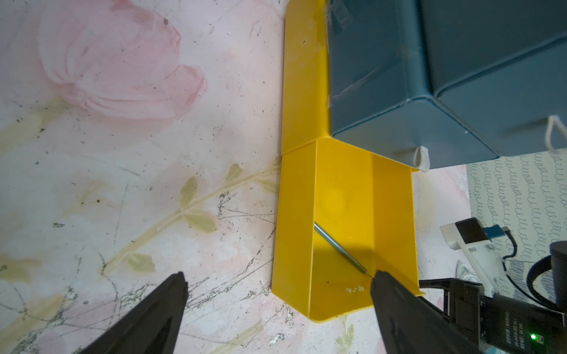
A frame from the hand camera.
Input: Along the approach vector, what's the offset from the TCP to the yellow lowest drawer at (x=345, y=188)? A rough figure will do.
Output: 7 in
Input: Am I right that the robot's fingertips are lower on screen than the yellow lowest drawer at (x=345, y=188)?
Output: yes
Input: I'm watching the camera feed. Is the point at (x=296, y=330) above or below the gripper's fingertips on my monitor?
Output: below
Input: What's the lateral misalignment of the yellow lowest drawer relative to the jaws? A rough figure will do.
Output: 4 in to the right
